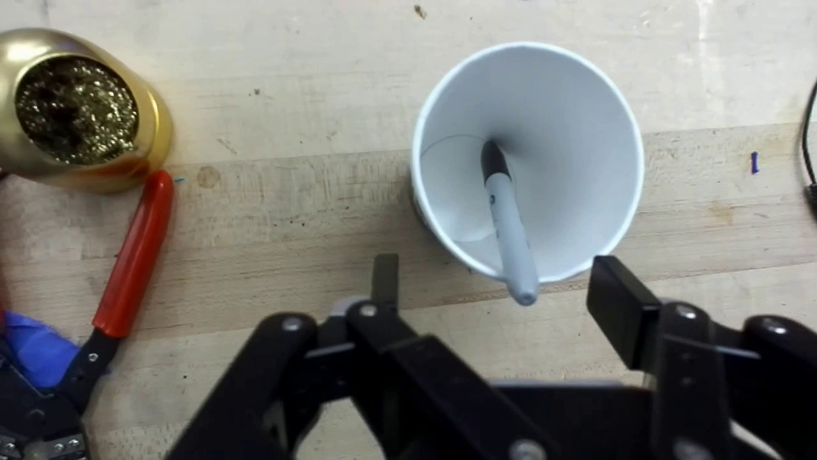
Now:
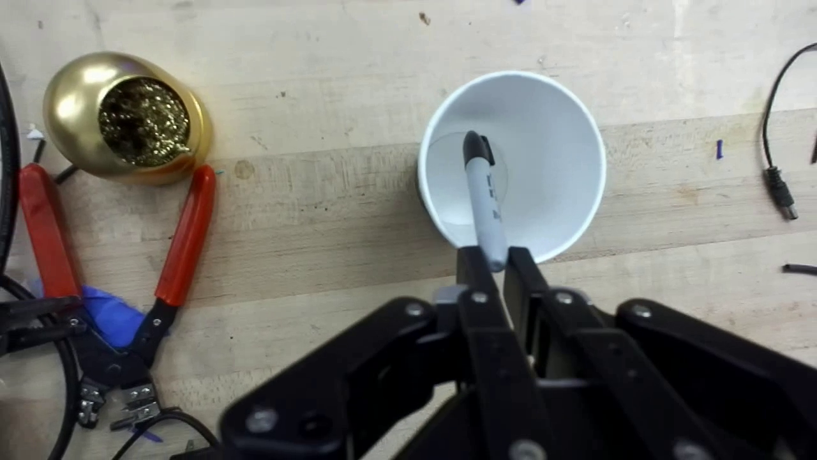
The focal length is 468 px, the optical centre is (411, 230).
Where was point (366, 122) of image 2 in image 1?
[352, 126]
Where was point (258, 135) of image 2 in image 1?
[226, 138]
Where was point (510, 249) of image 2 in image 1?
moved
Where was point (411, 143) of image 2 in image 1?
[404, 150]
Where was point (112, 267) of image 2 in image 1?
[45, 290]
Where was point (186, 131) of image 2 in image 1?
[133, 125]
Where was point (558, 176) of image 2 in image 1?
[578, 180]
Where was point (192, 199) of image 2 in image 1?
[143, 209]
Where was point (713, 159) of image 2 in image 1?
[747, 173]
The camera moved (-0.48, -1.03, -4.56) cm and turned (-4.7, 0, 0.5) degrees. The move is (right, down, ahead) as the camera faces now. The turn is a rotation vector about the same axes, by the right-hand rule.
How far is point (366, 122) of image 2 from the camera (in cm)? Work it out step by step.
Same point in image 1: (352, 126)
Lens distortion: small
With the camera's turn undone = (352, 126) rotated by (4.7, 0, -0.5) degrees = (350, 85)
Disparity in y = 85 - 122 = -37 px
Pixels from centre = 85 - 230 = -145 px
Depth = (focal length * move down - pixels from centre * move ahead) / disparity = (468 * (-1.03) - (-145) * (-4.56)) / (-37) = (-482.04 - 661.2) / (-37) = -1143.24 / (-37) = 30.9 cm
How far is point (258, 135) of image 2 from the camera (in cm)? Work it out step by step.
Same point in image 1: (226, 138)
Lens distortion: small
With the camera's turn undone = (226, 138) rotated by (4.7, 0, -0.5) degrees = (221, 99)
Disparity in x = 221 - 258 = -37 px
Pixels from centre = 221 - 411 = -190 px
Depth = (focal length * move right - pixels from centre * move ahead) / disparity = (468 * (-0.48) - (-190) * (-4.56)) / (-37) = (-224.64 - 866.4) / (-37) = -1091.04 / (-37) = 29.5 cm
